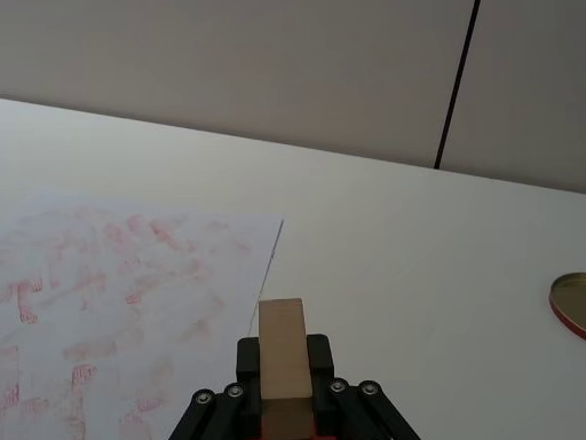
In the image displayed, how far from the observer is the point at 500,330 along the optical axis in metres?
0.28

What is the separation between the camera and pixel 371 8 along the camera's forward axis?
38.4cm

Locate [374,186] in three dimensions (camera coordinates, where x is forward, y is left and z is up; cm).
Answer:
(40.6, -7.2, 3.0)

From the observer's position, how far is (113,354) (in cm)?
24.6

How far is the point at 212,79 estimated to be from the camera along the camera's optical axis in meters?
0.46

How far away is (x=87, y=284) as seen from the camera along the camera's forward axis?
290 mm

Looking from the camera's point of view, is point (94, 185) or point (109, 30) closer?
point (94, 185)

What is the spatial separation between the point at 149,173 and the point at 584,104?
373 millimetres

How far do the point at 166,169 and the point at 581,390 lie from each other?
352mm

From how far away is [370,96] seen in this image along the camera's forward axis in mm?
424

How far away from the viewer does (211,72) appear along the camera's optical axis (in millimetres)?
456

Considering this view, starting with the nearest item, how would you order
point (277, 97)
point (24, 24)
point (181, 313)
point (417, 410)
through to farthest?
point (417, 410) → point (181, 313) → point (277, 97) → point (24, 24)

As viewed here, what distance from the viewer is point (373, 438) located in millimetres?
123

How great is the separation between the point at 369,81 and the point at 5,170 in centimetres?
34.5

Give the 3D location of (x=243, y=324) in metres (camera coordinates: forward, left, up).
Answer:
(0.270, 0.030, -0.064)

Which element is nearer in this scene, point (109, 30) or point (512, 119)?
point (512, 119)

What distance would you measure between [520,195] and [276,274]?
235mm

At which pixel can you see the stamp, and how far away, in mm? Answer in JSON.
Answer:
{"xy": [282, 361], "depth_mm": 154}
